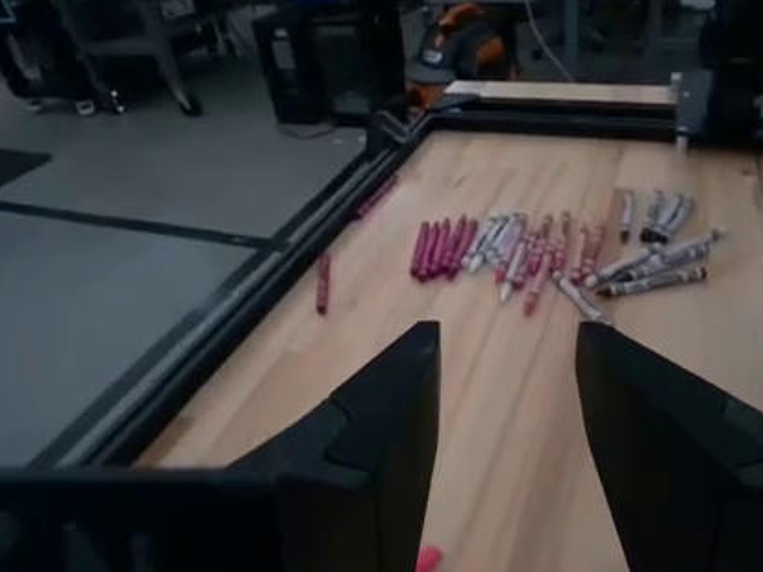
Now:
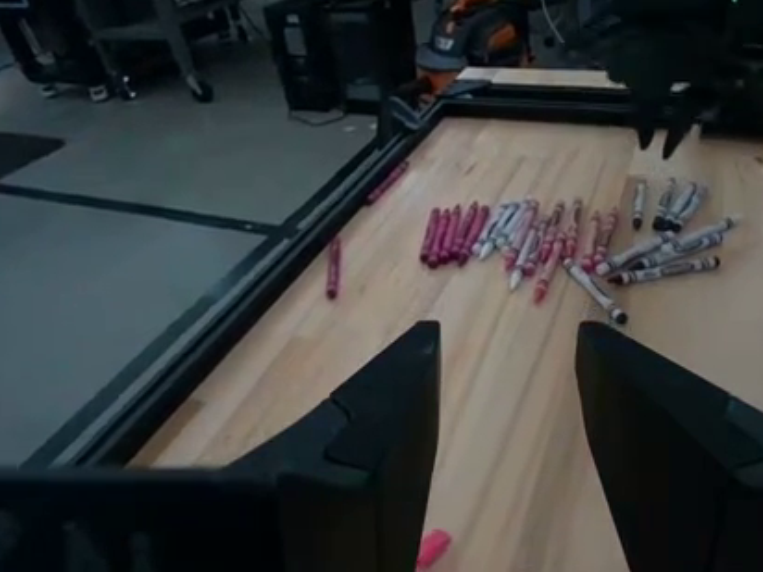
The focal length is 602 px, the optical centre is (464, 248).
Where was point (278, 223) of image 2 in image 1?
[268, 236]
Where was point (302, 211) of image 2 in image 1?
[292, 225]
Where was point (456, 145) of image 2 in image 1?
[445, 158]
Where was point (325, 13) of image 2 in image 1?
[313, 27]
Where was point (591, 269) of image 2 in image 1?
[580, 281]
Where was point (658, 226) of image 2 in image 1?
[645, 238]
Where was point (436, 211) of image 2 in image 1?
[425, 225]
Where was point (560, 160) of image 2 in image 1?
[548, 173]
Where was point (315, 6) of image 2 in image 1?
[304, 20]
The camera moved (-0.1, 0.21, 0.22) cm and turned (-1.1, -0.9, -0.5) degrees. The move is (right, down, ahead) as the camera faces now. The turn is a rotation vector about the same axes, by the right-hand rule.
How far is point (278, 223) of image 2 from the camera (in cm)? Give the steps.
In image 1: (268, 236)
Lens distortion: small
With the camera's turn undone = (268, 236) rotated by (1.1, 0.9, 0.5) degrees = (278, 223)
Parallax in x = 278 - 278 = 0 px, too small to triangulate
Depth ≈ 222.0 cm
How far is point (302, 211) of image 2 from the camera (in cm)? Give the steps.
In image 1: (292, 225)
Lens distortion: small
With the camera's turn undone = (292, 225) rotated by (1.1, 0.9, 0.5) degrees = (302, 212)
Parallax in y = 212 - 211 = 1 px, too small to triangulate
Depth ≈ 227.0 cm
